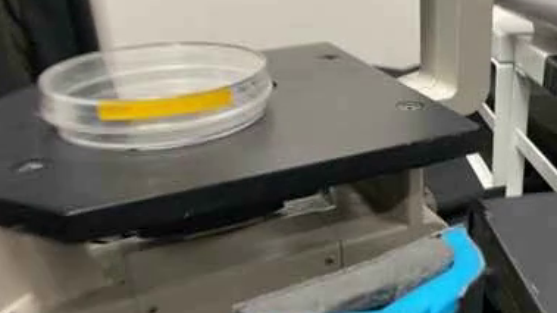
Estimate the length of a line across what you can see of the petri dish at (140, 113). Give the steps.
Actual size ≈ 9.6 cm
Opposite edges: (39, 104), (273, 89)
Apparent size = √((273 − 39)² + (104 − 89)²) = 234 px
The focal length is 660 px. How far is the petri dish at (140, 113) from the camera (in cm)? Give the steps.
Distance from the camera = focal length × actual size ÷ apparent size = 660 × 9.6 ÷ 234 = 27.1 cm
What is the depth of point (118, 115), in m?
0.261
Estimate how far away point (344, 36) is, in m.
0.922
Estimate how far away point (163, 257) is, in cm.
27.9
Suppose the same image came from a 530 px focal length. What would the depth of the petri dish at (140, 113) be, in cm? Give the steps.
Distance from the camera = focal length × actual size ÷ apparent size = 530 × 9.6 ÷ 234 = 21.7 cm
